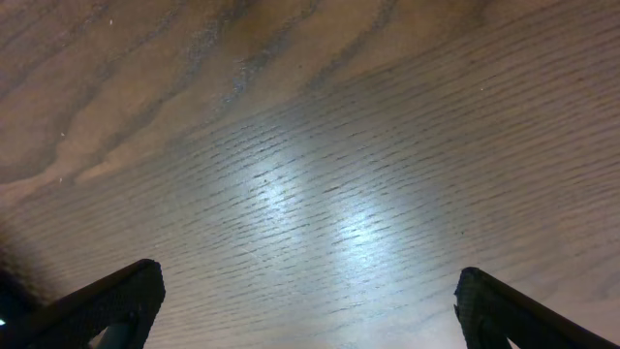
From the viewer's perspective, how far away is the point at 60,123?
16.5 cm

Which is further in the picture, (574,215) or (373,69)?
(574,215)

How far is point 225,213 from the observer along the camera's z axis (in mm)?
182

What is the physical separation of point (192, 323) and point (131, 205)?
0.106 m

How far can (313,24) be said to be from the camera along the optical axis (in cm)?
13.2

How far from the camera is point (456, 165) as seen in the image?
155 millimetres

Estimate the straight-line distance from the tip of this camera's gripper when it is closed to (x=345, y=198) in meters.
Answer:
0.081

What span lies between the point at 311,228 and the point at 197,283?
0.094m

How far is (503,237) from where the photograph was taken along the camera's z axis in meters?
0.172

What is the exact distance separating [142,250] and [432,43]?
0.203 meters

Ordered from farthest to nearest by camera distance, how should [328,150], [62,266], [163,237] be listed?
[62,266] → [163,237] → [328,150]

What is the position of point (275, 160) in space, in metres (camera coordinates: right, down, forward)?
(-0.016, -0.007, 0.163)

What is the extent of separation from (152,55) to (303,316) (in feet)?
0.603

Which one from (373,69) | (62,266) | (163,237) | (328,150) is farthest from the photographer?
(62,266)

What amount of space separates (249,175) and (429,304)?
0.142 m

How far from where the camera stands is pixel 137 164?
172 mm

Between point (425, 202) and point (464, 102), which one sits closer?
point (464, 102)

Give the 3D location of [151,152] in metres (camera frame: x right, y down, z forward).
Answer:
(-0.083, -0.011, 0.168)

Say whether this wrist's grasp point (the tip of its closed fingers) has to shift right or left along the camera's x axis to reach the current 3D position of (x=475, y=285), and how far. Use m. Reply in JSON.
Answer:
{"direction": "right", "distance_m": 0.047}

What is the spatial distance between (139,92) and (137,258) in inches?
4.49

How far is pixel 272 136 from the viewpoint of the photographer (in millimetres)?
157

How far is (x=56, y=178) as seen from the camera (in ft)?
0.598

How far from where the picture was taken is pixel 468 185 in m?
0.159

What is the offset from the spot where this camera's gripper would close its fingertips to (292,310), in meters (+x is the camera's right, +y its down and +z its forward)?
(-0.010, 0.060, 0.121)

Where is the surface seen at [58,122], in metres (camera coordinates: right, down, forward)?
(-0.131, -0.027, 0.164)

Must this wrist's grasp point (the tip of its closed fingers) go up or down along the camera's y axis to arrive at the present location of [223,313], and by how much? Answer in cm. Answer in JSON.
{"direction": "down", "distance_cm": 6.6}

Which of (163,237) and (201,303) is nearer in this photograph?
(163,237)
